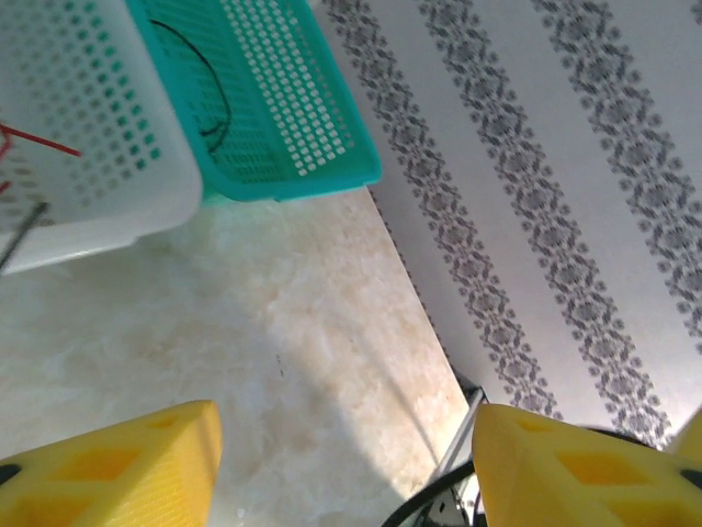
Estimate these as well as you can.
How far above or below the gripper's pointing line is the white basket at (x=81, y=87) in the wrist camera image?
up 5.5 cm

how much further forward from the jaw tips to the white basket
23.8 cm

The gripper must shift which way to line up with the white basket, left or right?
left

